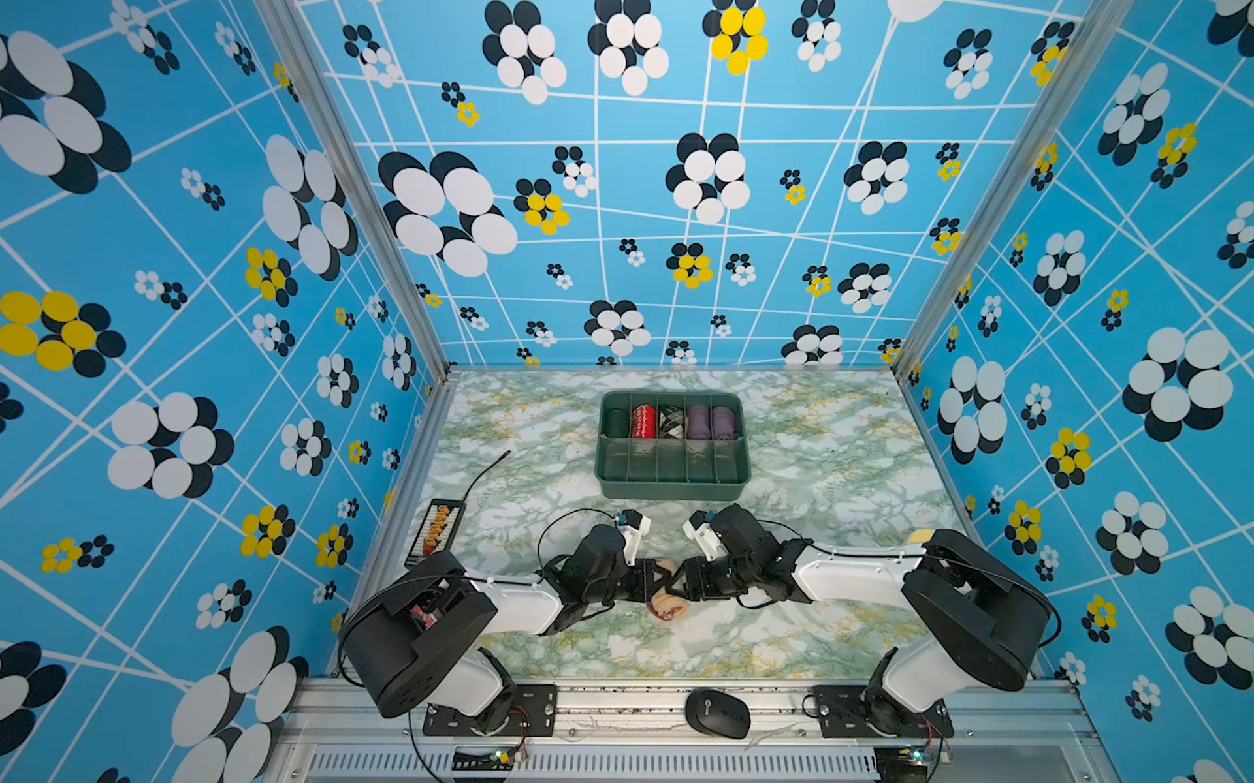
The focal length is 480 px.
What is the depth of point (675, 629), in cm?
83.4
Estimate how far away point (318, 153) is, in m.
0.806
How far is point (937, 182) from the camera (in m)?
0.896
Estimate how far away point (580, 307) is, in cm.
113.2
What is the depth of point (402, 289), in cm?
104.9
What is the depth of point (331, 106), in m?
0.790
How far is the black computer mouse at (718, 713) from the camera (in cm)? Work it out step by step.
Edges: (685, 713), (750, 713)
Real size: about 10.0 cm
Size in pixels = 750 - 685 = 65 px
Depth = focal length * real size / size in pixels = 480 * 10.0 / 65 = 73.8 cm
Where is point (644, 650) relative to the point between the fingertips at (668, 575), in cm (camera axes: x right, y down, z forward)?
-4.4, 10.9, -4.9
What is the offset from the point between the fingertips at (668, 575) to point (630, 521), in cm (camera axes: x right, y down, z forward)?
-6.7, -10.8, -4.4
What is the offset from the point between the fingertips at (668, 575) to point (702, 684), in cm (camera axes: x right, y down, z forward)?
5.1, 14.9, -8.0
